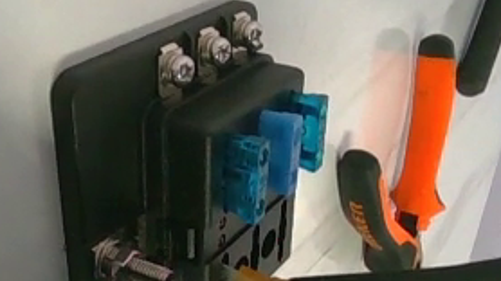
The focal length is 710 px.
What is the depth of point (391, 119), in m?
0.318
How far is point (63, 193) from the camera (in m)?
0.142
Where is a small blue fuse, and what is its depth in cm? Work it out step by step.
Position in the image: (309, 105)
Endpoints: (309, 94), (309, 170)
Size in pixels = 170 − 94 = 76 px
Real size ≈ 1.8 cm
Depth = focal length × real size / size in pixels = 710 × 1.8 / 76 = 16.8 cm
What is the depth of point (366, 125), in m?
0.292
